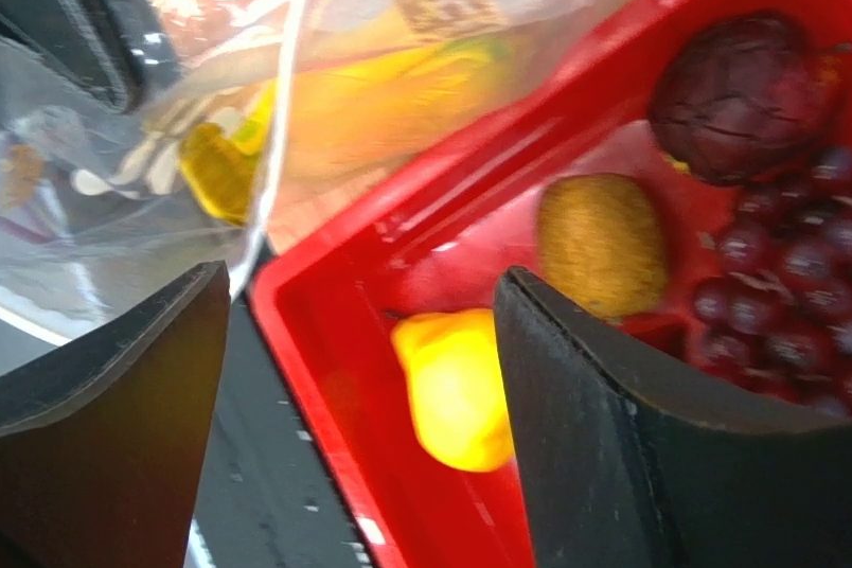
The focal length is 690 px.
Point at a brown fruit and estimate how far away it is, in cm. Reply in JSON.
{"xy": [601, 244], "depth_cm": 29.5}
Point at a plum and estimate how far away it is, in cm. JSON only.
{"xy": [742, 96], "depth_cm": 25.4}
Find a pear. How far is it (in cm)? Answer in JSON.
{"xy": [455, 383], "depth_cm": 30.4}
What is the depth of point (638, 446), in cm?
6.9
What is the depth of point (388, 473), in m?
0.336
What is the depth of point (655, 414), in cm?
6.7
